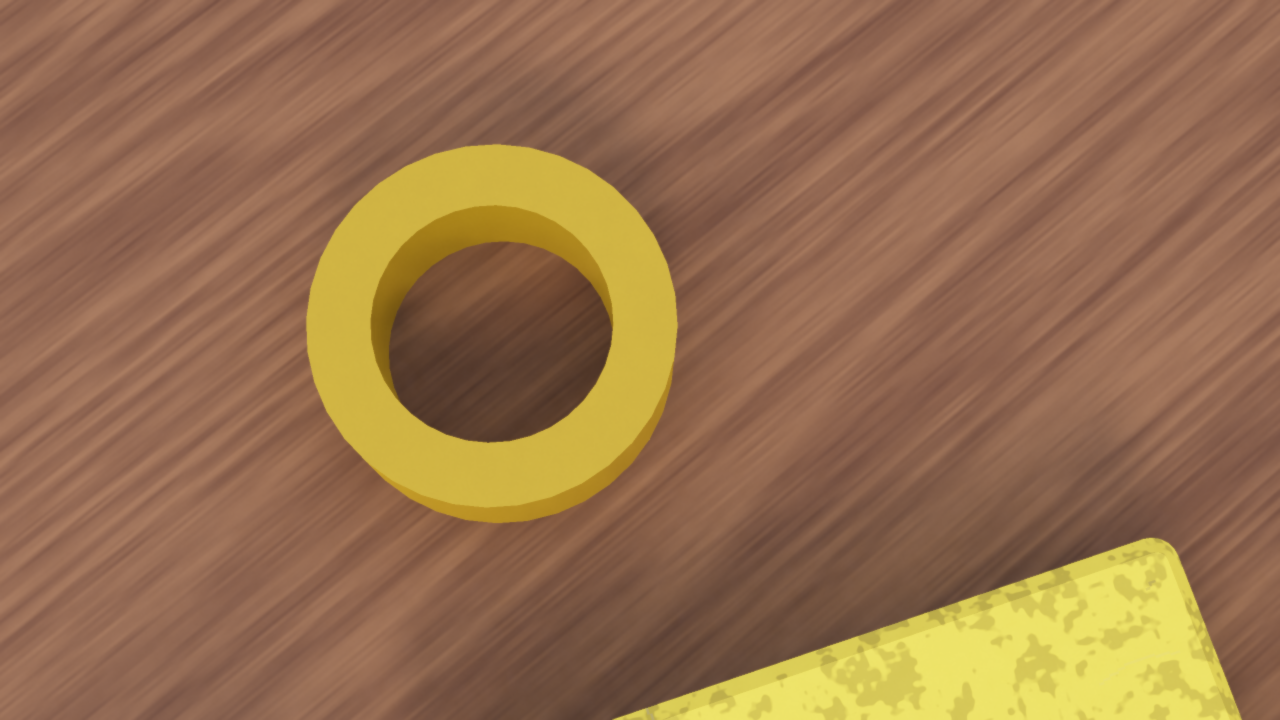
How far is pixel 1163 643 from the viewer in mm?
232

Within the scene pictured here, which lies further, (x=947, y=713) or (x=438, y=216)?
(x=438, y=216)

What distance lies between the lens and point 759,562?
0.261 m

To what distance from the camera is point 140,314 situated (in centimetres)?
26.7

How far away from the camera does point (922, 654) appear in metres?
0.232

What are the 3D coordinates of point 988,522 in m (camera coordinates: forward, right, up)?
(0.262, 0.049, -0.023)

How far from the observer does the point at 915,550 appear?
0.261 m

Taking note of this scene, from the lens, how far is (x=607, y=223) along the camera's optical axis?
0.250 metres

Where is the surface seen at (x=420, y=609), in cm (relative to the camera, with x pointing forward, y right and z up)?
(25.9, -3.0, -3.4)

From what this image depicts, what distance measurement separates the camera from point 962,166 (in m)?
0.272

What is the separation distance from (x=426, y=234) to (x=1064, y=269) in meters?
0.091

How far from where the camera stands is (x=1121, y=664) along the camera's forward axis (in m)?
0.231

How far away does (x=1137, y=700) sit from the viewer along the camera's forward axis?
23.1cm

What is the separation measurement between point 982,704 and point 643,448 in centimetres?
6.1

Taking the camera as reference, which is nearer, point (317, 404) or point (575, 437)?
point (575, 437)

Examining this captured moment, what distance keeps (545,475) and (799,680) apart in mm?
42

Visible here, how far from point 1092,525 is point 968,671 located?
0.041 m

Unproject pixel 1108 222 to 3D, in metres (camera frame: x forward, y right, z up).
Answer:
(0.270, 0.067, 0.020)

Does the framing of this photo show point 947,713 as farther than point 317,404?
No

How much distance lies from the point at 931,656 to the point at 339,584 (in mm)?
83

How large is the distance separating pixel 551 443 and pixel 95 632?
0.070 metres
